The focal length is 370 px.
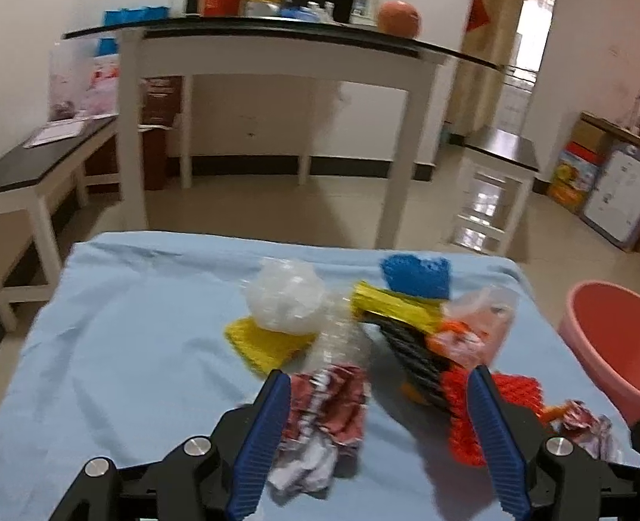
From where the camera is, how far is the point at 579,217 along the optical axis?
2173 millimetres

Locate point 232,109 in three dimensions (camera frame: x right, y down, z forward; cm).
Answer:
(-46.9, -76.6, 173.5)

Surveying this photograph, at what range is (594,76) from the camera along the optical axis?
198.8cm

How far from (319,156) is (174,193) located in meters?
0.805

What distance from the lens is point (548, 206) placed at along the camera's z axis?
7.330ft

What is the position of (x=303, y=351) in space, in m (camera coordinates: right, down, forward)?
(-0.014, 0.073, 0.288)

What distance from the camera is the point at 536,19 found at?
2.334 meters

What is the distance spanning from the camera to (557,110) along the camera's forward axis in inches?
85.54

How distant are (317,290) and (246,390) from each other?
0.092 metres

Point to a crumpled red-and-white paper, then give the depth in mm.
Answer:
(326,417), 208 mm

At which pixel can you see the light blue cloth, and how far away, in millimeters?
(139, 363), 260 millimeters

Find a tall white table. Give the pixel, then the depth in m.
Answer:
[281, 52], 0.608 m

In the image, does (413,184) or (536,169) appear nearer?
(536,169)

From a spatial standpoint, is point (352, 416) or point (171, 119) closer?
point (352, 416)

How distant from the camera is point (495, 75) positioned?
287.6 centimetres

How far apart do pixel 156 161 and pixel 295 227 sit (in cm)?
79.7

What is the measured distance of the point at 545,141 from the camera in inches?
91.61

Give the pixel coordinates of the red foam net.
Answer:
(521, 393)

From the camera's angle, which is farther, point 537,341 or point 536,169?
point 536,169

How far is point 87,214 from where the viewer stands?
4.678ft

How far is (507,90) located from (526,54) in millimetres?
417

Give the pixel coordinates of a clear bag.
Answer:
[285,294]
